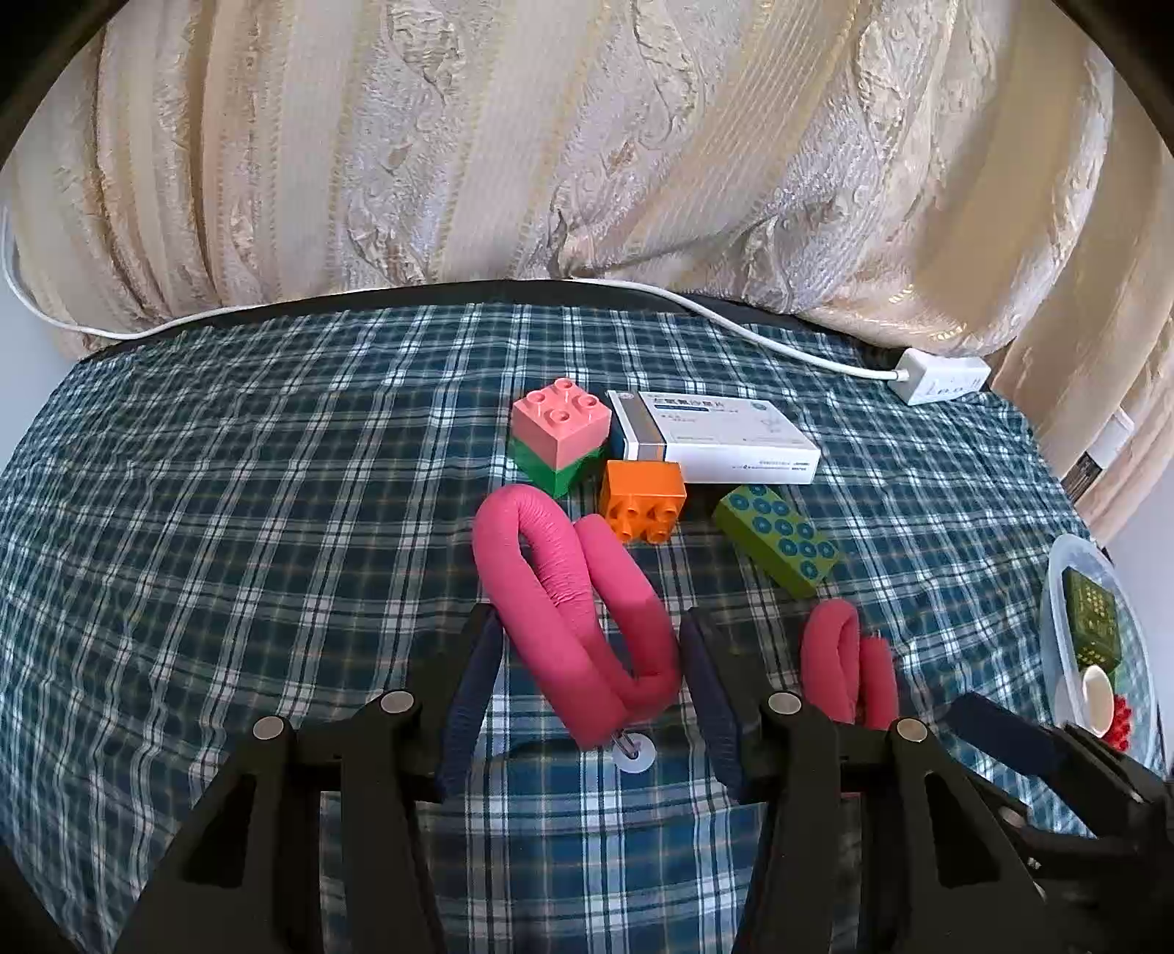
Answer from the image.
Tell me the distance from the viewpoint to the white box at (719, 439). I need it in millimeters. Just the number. 198
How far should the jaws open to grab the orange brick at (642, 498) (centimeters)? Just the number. 3
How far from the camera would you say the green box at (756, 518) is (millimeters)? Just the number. 194
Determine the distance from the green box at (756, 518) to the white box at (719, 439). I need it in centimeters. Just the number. 4
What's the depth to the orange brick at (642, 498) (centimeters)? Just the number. 18
